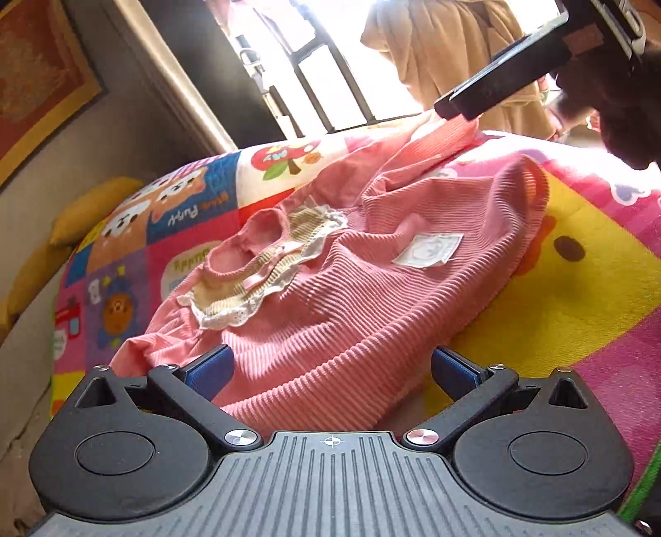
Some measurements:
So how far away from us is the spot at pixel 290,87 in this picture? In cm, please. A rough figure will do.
About 305 cm.

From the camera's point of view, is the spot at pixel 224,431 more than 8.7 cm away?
No.

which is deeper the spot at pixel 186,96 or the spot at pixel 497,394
The spot at pixel 186,96.

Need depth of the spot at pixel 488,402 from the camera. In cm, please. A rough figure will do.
About 7 cm.

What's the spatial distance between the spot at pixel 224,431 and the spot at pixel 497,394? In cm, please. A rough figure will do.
About 8 cm.

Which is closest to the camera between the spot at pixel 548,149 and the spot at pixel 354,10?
The spot at pixel 548,149.

